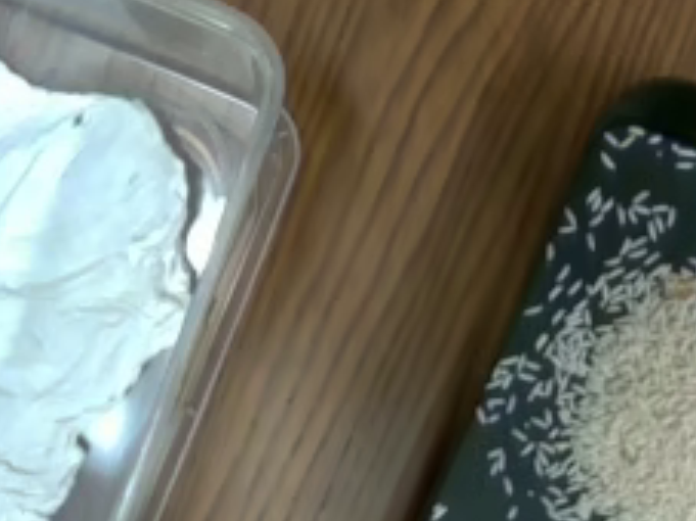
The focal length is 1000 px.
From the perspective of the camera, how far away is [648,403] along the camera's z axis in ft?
1.19

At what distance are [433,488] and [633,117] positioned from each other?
0.15 metres

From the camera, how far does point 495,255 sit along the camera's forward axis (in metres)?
0.37

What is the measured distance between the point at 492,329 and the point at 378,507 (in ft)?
0.26

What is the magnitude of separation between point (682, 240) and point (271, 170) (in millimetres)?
148

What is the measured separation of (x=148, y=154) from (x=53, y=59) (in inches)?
2.08

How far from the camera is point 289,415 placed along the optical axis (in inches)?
14.56

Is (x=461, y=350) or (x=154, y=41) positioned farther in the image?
(x=461, y=350)

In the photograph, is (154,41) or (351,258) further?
(351,258)

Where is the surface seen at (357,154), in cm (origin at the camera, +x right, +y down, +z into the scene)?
(0.3, -3.9, 36.8)

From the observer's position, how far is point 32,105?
1.160 ft

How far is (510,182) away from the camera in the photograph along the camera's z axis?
0.37 metres

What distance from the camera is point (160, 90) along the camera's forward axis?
14.13 inches

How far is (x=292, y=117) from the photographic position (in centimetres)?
36.7

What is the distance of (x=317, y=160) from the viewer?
14.49 inches

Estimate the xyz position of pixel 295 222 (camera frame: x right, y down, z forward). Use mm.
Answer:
(-20, -14, 368)

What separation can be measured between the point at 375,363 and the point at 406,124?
88 millimetres

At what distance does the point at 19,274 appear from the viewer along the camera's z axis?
0.35 m

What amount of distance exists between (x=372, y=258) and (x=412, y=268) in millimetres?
15

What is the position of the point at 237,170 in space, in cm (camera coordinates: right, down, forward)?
(-4.0, -3.2, 35.5)
